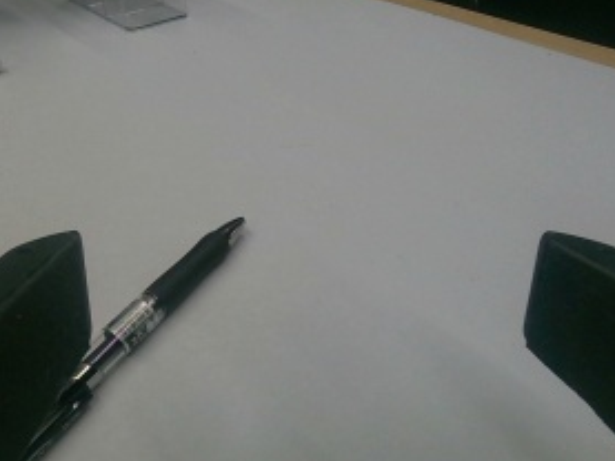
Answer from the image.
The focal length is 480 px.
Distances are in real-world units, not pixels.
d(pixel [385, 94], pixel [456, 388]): 20.7 centimetres
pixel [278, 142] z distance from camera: 26.2 centimetres
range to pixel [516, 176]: 24.9 centimetres
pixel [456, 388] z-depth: 15.7 centimetres
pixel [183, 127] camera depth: 26.9 centimetres
